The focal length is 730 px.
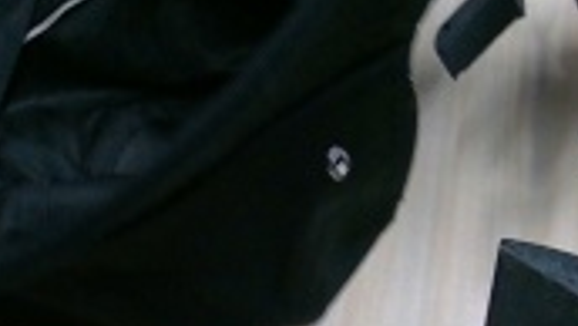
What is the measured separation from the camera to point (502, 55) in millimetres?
394

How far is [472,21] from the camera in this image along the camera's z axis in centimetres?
33.6

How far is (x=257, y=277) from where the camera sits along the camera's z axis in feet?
0.791

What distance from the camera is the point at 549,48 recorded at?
39.9 centimetres

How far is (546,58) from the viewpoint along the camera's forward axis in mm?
394

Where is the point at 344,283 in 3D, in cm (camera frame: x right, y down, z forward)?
(2.0, 4.7, 28.9)

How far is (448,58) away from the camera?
33.8 cm

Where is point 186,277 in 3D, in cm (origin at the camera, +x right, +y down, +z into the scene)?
(-3.2, 3.6, 22.5)

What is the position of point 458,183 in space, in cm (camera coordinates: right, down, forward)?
(7.1, 1.0, 33.3)

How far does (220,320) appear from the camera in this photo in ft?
0.802

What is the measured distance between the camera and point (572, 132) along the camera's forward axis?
35.8cm

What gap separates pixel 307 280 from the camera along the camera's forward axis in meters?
0.260
